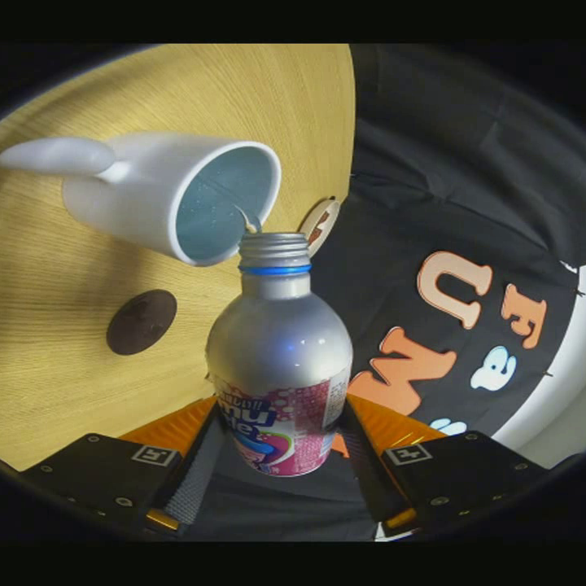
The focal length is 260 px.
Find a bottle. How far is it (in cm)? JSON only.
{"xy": [277, 340], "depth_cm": 9.7}
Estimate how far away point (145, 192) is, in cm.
8.5
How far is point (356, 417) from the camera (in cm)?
11.2
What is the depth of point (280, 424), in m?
0.104
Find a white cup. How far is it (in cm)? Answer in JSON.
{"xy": [155, 184], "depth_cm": 8.3}
